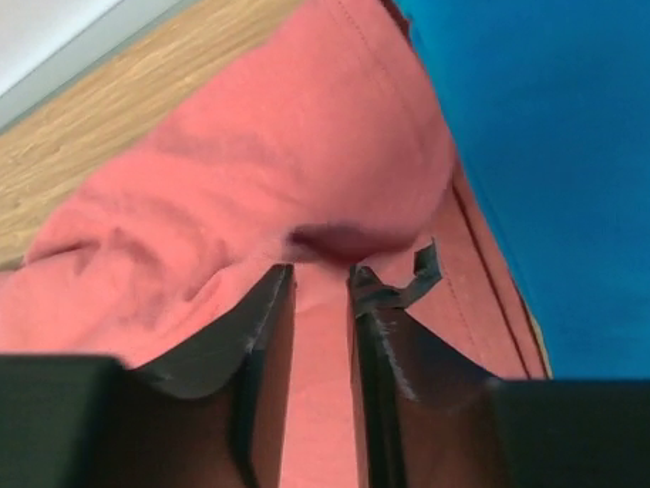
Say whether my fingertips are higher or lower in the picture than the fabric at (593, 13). Lower.
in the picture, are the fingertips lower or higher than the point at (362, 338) Higher.
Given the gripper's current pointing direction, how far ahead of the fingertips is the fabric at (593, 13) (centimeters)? 2.5 centimeters forward.
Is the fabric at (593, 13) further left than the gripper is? no
